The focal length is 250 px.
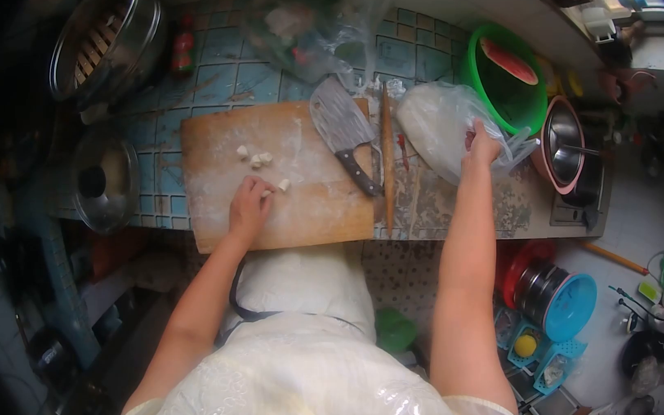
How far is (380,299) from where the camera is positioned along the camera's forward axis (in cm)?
148.4

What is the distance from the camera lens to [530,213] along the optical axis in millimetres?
624

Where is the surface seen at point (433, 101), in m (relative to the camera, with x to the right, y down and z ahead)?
(0.209, -0.223, 0.463)

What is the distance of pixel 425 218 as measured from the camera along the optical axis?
1.893 feet

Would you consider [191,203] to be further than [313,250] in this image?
No

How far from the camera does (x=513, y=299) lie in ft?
3.415

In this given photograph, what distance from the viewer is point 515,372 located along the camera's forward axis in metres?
0.964

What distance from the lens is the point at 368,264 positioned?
142.6 cm

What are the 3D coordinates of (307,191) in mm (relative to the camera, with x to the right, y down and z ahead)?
(-49, -32, 508)

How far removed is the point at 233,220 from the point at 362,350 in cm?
32.5

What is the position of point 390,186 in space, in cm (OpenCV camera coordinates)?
(12.4, -4.5, 52.8)

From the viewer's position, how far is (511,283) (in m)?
1.031

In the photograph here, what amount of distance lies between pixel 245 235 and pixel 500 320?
5.331 ft

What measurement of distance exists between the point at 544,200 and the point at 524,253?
527 mm

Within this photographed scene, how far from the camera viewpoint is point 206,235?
495 mm

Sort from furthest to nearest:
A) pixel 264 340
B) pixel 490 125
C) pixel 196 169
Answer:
pixel 196 169, pixel 490 125, pixel 264 340

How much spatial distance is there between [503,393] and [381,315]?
56.21 inches

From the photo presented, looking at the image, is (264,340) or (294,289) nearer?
(264,340)

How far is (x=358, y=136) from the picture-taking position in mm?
480

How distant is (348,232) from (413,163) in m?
0.215

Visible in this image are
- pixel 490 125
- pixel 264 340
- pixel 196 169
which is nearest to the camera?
pixel 264 340

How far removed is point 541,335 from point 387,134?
5.585 feet
